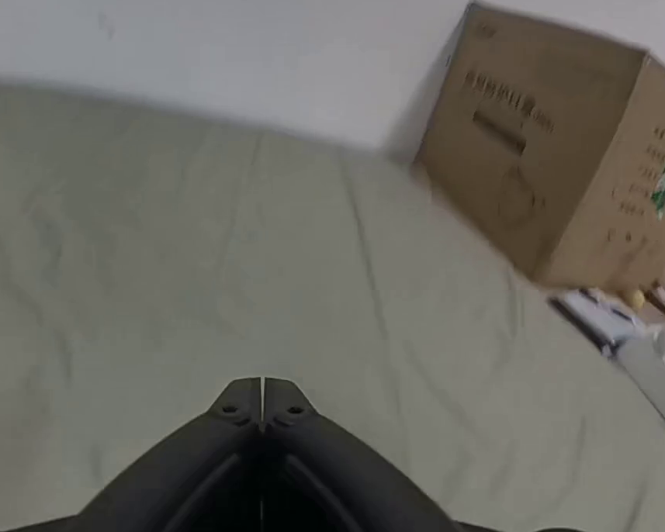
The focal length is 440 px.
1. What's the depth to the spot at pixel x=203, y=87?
around 39.3 inches
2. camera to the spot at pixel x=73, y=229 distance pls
around 19.3 inches
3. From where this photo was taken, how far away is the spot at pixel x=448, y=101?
around 45.5 inches
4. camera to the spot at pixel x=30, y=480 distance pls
around 9.9 inches
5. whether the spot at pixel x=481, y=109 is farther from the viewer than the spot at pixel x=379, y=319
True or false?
true
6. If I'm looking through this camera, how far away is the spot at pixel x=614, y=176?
around 28.9 inches
